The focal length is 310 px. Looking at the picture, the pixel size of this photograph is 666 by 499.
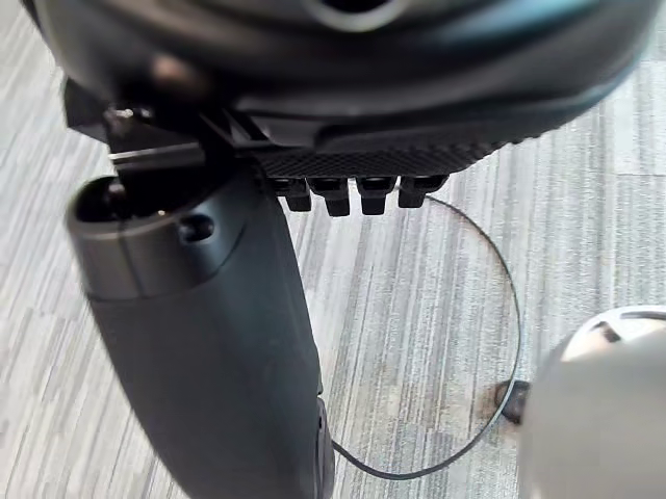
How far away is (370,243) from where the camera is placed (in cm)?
68.1

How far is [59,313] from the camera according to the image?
3.131 ft

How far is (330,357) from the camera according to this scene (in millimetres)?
644

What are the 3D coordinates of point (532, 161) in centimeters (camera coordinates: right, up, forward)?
(37.5, 18.1, 61.6)

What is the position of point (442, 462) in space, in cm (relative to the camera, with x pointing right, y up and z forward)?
(17.4, -35.5, 53.6)

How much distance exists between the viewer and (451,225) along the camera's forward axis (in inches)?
24.99

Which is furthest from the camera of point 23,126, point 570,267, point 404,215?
point 23,126

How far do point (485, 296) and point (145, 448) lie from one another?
0.833 metres

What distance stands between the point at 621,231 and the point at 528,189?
164 millimetres

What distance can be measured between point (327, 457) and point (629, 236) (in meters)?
0.669

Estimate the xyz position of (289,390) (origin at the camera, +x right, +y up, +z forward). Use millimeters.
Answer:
(-10, -28, 65)

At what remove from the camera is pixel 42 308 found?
0.989 meters

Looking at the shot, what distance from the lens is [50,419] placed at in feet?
2.835

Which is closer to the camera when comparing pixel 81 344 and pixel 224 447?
pixel 224 447

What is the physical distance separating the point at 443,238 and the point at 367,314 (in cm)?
21.7

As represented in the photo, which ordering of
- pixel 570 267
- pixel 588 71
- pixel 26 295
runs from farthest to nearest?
pixel 26 295 > pixel 570 267 > pixel 588 71

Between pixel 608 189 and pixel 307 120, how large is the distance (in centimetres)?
71.2

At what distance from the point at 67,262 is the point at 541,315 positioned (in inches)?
50.31

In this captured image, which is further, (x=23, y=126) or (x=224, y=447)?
(x=23, y=126)

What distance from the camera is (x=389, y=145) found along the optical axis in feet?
0.175

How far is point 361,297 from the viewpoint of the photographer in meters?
0.655

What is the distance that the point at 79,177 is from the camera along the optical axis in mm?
1041

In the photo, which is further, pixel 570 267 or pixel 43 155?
pixel 43 155
